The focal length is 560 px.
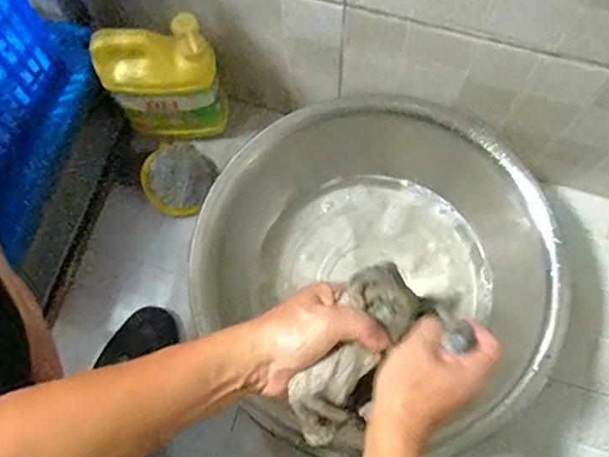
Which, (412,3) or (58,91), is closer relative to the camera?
(412,3)

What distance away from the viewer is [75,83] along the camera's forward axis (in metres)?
0.749

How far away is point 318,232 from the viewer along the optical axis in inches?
33.25

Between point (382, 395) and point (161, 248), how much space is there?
48.6 cm

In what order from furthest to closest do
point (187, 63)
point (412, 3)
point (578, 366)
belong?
1. point (578, 366)
2. point (187, 63)
3. point (412, 3)

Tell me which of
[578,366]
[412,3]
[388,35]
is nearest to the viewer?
[412,3]

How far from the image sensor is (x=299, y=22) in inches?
27.27

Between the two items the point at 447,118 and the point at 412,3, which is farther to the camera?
the point at 447,118

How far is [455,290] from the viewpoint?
2.643 feet

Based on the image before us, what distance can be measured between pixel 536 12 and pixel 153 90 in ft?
1.565

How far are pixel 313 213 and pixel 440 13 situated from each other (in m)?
0.352

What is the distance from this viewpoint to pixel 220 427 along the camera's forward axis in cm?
77.3

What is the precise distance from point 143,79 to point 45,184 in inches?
7.92

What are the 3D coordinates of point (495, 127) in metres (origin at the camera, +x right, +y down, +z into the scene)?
(0.258, -0.136, 0.750)

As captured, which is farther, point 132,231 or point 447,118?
point 132,231

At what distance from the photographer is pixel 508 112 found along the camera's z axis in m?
0.716

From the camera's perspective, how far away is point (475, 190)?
31.72 inches

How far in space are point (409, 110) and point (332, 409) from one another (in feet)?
1.455

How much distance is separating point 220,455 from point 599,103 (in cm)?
65.9

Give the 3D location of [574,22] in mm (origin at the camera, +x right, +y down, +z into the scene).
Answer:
(269, -205, 549)

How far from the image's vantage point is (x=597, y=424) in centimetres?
76.9

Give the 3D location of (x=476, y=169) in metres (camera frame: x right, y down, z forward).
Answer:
(0.244, -0.083, 0.790)

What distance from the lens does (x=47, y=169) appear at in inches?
30.59
